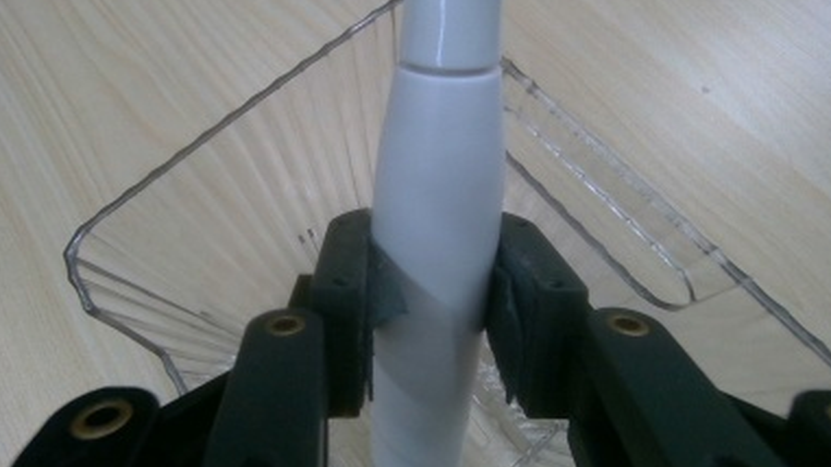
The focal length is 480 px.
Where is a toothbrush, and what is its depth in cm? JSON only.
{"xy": [437, 212], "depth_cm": 8.2}
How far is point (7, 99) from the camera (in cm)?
23.6
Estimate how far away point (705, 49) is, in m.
0.237
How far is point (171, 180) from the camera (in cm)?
21.6
